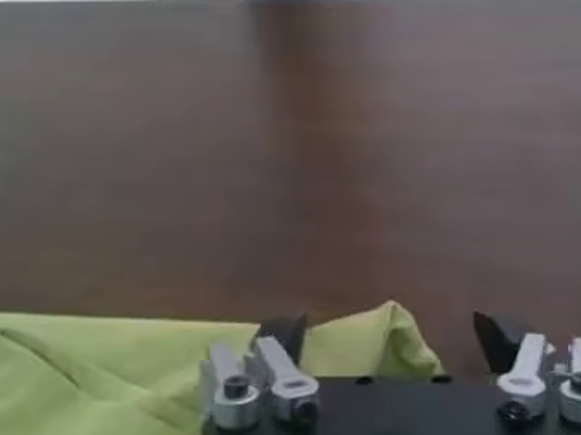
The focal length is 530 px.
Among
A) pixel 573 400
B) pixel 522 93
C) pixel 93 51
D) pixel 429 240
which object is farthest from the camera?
pixel 93 51

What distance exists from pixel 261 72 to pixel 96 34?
215mm

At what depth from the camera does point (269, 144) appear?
369 millimetres

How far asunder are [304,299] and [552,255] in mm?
130

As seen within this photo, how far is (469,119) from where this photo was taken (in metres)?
0.341

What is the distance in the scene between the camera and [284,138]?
1.213ft

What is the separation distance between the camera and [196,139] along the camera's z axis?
39.0 cm

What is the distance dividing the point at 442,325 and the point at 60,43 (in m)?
0.482

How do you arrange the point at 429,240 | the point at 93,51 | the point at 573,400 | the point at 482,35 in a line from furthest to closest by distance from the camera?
1. the point at 93,51
2. the point at 482,35
3. the point at 429,240
4. the point at 573,400

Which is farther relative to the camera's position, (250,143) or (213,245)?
(250,143)

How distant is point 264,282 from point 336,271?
0.128ft

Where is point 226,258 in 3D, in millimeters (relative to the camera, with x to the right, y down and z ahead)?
(-35, 23, 307)

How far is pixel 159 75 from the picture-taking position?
0.465m

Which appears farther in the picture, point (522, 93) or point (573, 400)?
point (522, 93)

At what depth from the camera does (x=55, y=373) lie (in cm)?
27.7

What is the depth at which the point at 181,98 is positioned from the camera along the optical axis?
0.433 meters

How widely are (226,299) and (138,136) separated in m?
0.177

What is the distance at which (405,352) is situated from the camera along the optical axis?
24.6 centimetres

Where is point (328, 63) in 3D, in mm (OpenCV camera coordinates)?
(32, -125, 425)

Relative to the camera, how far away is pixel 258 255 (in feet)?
0.994

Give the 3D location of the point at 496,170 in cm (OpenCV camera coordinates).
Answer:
(12.5, -2.8, 30.5)

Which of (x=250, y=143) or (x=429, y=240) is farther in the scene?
(x=250, y=143)

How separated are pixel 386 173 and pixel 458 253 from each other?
2.98 inches
